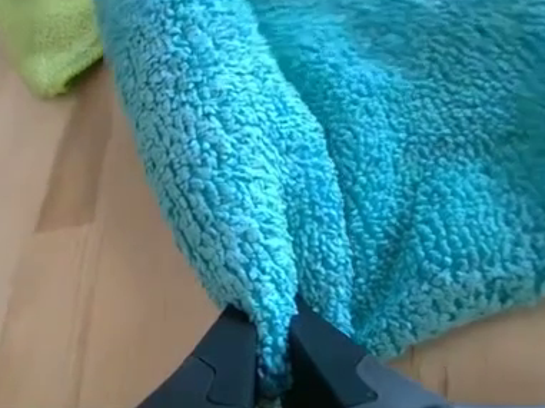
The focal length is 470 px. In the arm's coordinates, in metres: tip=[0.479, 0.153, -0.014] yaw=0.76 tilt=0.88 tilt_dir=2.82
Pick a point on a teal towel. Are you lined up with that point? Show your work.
Teal towel: pixel (263, 311)
Where the gripper would land if lowered straight down: (262, 317)
Offset right in the picture ≈ 0.007 m
Offset up in the picture ≈ -0.003 m
Picture right, in the arm's axes = (cos(yaw), sin(yaw)) = (cos(0.76), sin(0.76)) = (0.725, 0.689)
Picture up, in the arm's axes = (-sin(yaw), cos(yaw)) = (-0.689, 0.725)
Move = offset right · picture right + offset up · picture up = 0.007 · (0.725, 0.689) + (-0.003) · (-0.689, 0.725) = (0.007, 0.003) m
Goal = tip + move = (0.479, 0.153) + (0.007, 0.003) = (0.486, 0.156) m
Distance to move = √(0.007² + 0.003²) = 0.008 m
Lined up (within 0.02 m)? 0.008 < 0.02, so yes
